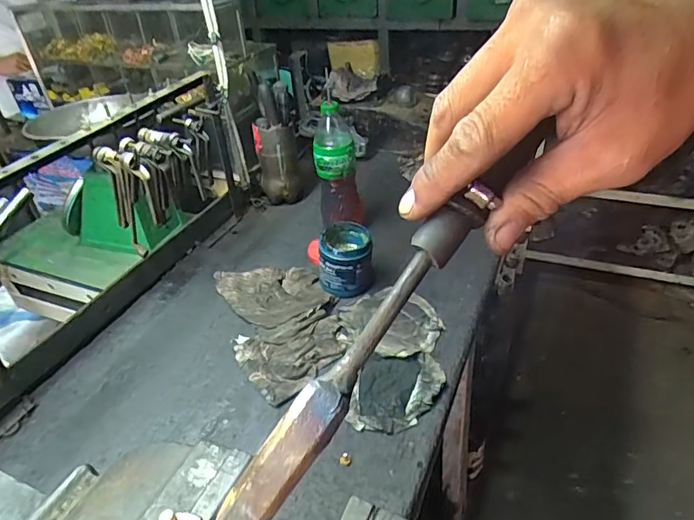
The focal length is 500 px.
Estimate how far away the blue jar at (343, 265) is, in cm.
87.3
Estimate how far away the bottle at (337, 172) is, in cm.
96.0
